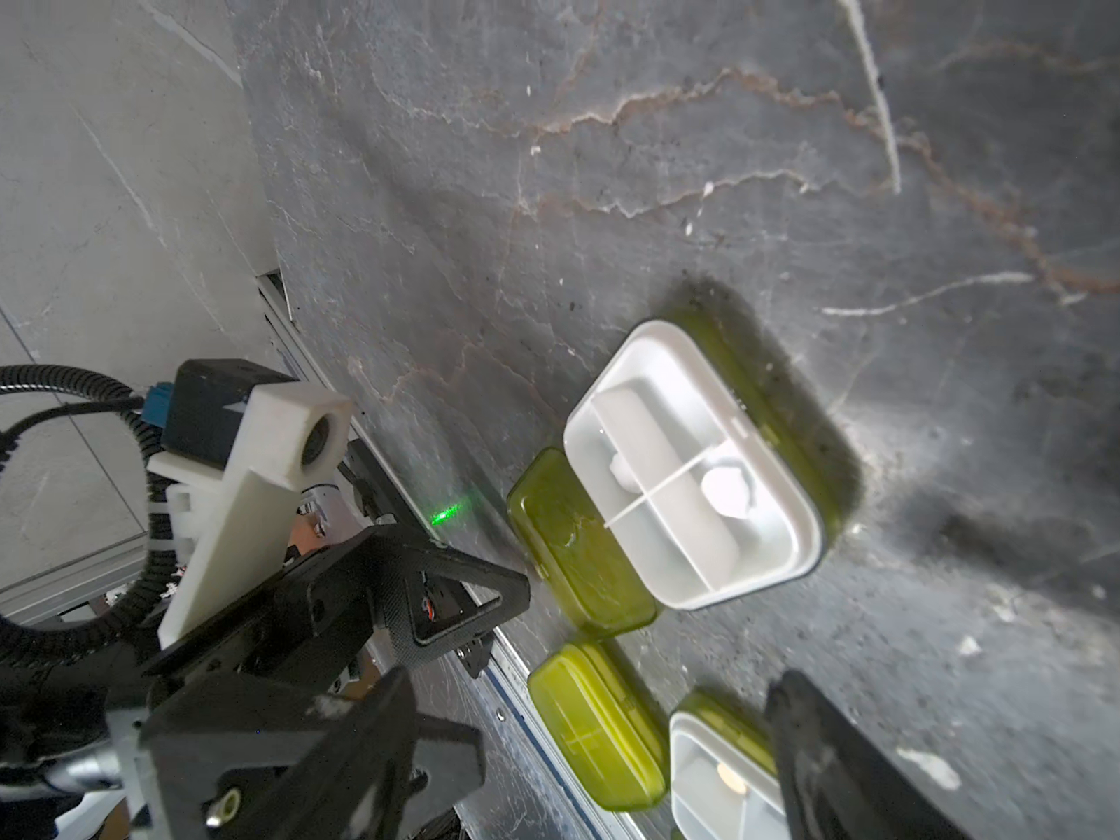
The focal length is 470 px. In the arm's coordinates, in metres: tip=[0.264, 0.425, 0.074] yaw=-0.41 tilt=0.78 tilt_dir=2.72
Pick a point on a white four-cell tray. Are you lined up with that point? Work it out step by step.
White four-cell tray: at (694, 472)
Going straight down, the gripper lands at: (721, 573)
Gap right in the picture: about -0.012 m
Gap up in the picture: about 0.022 m
Picture right, in the arm's axes = (cos(yaw), sin(yaw)) = (cos(-0.41), sin(-0.41)) = (0.917, -0.399)
Picture up, in the arm's axes = (-sin(yaw), cos(yaw)) = (0.399, 0.917)
Move = gap right * picture right + gap up * picture up = -0.012 * (0.917, -0.399) + 0.022 * (0.399, 0.917) = (-0.002, 0.025) m
Goal = tip + move = (0.264, 0.425) + (-0.002, 0.025) = (0.262, 0.450) m
Length of the move = sqrt((-0.002)^2 + 0.025^2) = 0.025 m
Lined up (within 0.02 m)? 0.025 >= 0.02, so no
